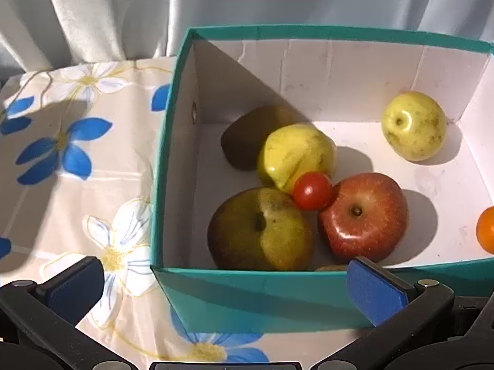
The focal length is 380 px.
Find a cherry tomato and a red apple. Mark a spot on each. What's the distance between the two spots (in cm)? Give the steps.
Cherry tomato: at (312, 193), depth ≈ 25.0 cm
Red apple: at (366, 221), depth ≈ 24.0 cm
Difference in the image plane ≈ 4.0 cm
Depth difference = 25.0 − 24.0 = 1.0 cm
Total distance = √(difference in the image plane² + depth difference²) = √(4.0² + 1.0²) = 4.1 cm
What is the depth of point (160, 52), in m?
0.45
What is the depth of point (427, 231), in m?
0.28
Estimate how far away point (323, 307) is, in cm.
19.4
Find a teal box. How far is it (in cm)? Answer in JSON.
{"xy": [340, 75], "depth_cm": 32.4}
